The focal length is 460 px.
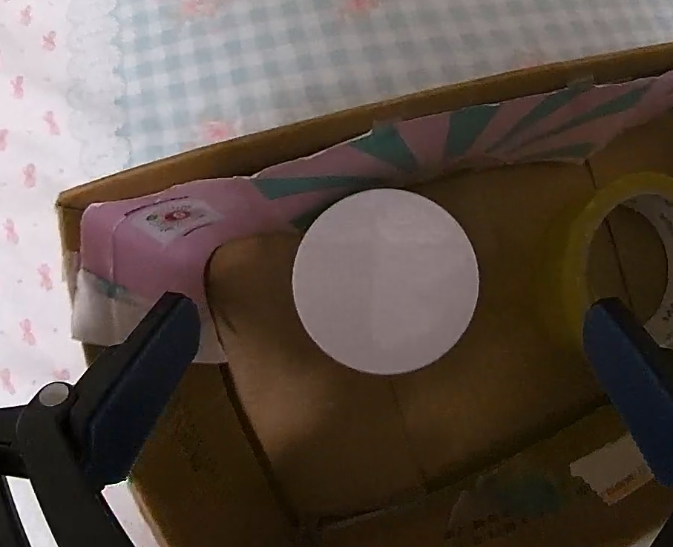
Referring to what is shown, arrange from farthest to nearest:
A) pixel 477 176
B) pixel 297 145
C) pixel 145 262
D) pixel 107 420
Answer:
pixel 477 176, pixel 145 262, pixel 297 145, pixel 107 420

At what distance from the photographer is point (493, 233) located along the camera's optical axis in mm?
217

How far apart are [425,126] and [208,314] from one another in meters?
0.141

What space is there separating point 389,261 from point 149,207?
3.46 inches

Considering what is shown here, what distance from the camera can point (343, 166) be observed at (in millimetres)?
155

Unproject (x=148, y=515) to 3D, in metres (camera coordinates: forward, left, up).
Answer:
(0.129, 0.064, -0.084)

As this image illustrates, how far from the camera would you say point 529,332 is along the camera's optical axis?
216mm

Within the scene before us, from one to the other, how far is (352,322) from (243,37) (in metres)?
0.165

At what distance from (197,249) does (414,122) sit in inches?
4.75

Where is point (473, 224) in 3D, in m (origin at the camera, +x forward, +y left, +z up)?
(0.216, -0.067, 0.023)

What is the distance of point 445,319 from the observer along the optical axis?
0.165 metres

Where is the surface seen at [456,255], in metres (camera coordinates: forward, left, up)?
(0.164, -0.044, 0.006)

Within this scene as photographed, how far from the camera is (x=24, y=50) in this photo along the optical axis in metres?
0.228

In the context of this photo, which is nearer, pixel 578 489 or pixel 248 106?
pixel 578 489

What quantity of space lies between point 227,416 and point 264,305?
59mm

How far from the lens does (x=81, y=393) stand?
0.077m

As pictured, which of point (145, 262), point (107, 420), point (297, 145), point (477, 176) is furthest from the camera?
point (477, 176)

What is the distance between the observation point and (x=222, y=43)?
0.223 m

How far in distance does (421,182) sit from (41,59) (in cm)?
25.1

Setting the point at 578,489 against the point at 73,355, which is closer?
the point at 578,489

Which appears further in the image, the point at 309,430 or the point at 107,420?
the point at 309,430

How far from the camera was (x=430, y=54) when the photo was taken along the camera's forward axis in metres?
0.220

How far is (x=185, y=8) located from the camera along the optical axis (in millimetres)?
223
